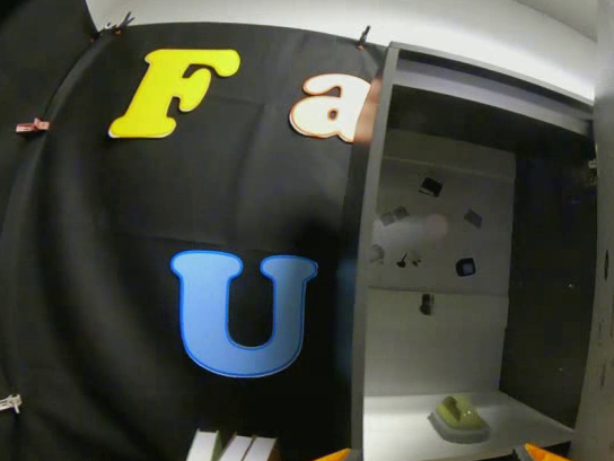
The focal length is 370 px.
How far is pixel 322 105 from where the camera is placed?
88.8 centimetres

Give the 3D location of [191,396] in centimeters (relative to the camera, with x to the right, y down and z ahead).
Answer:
(-29.9, 40.2, 73.3)

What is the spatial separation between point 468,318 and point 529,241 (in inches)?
8.86

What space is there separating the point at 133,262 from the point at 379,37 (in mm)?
962

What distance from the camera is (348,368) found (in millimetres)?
409

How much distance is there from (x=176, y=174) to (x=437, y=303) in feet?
2.19

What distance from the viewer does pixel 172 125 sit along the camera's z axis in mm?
808

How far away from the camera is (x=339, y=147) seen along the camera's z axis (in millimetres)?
872

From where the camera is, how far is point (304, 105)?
2.891ft

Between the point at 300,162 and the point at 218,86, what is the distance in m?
0.32

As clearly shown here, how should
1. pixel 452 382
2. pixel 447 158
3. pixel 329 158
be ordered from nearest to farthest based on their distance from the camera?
1. pixel 452 382
2. pixel 447 158
3. pixel 329 158

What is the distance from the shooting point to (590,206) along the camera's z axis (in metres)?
0.45

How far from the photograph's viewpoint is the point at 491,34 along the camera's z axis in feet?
3.29

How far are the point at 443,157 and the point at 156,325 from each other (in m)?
0.76

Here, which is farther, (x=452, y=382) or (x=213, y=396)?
(x=213, y=396)

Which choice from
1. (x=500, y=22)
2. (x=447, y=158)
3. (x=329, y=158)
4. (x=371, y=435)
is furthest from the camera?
(x=500, y=22)

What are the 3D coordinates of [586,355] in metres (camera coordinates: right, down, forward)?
(0.411, 0.210, 0.391)

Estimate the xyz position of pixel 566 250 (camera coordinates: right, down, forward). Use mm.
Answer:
(436, 27, 500)

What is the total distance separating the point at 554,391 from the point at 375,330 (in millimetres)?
369

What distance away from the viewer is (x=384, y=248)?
2.301ft

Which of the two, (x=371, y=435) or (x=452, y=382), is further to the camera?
(x=452, y=382)

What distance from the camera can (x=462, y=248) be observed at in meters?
0.70

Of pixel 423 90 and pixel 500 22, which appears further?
pixel 500 22
